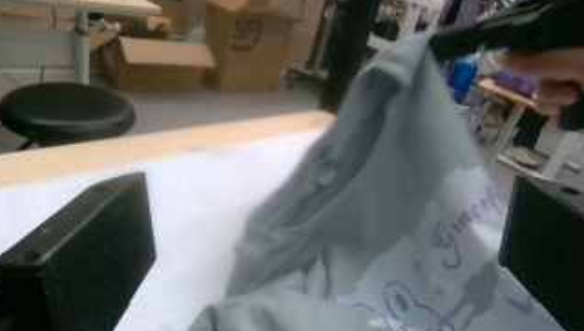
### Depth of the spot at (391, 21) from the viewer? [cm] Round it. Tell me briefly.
The distance between the lens and the spot at (391, 21) is 343 centimeters.

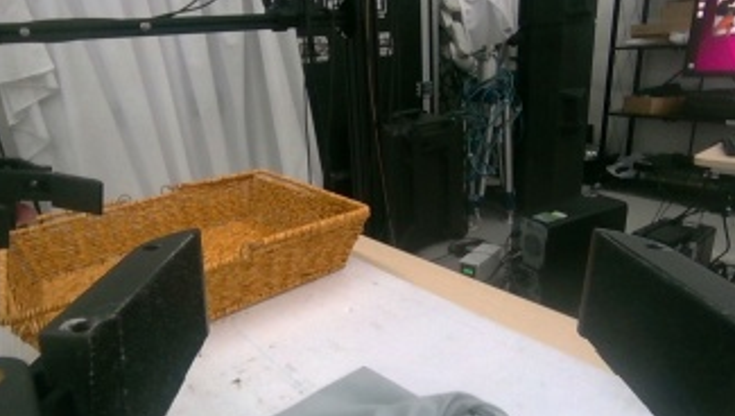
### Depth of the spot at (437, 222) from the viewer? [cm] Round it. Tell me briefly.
The distance between the lens and the spot at (437, 222) is 230 centimeters.

